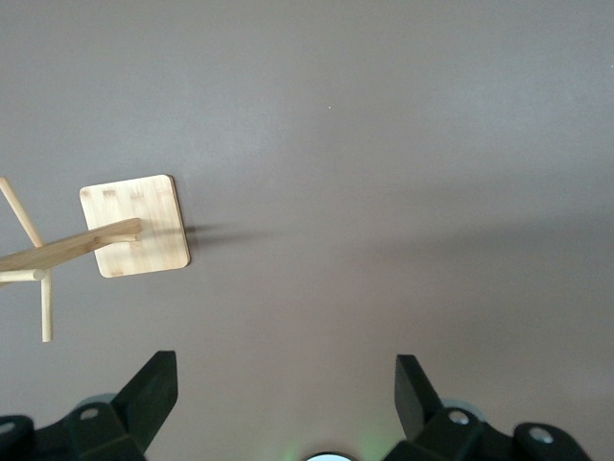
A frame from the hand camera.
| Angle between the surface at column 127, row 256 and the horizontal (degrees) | 1° |
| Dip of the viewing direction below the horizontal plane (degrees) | 79° |
